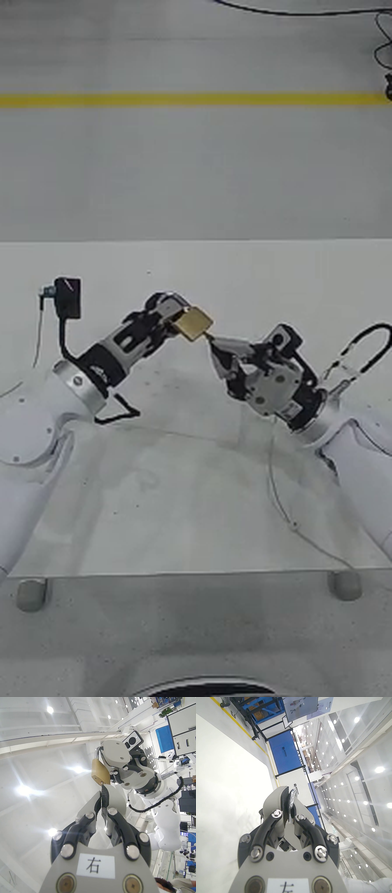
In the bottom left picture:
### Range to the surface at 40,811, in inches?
91.6in

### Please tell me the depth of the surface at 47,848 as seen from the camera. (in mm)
2404mm

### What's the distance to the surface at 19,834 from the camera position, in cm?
203.4cm

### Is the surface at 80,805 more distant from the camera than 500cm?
no

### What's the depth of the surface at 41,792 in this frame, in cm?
230.5cm

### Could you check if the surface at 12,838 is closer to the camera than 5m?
yes

